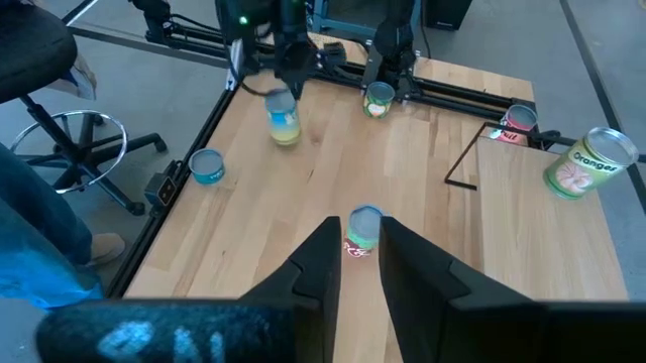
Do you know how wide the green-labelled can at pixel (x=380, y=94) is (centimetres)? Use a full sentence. The real width of the green-labelled can at pixel (x=380, y=94) is roughly 6.0 centimetres.
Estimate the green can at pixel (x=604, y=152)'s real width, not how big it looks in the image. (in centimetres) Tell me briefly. The green can at pixel (x=604, y=152) measures 6.7 centimetres across.
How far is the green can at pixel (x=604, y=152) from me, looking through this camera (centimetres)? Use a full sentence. The green can at pixel (x=604, y=152) lies at roughly 44.6 centimetres from the camera.
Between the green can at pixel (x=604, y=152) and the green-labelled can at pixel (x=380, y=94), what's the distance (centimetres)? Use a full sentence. The Euclidean distance from the green can at pixel (x=604, y=152) to the green-labelled can at pixel (x=380, y=94) measures 42.9 centimetres.
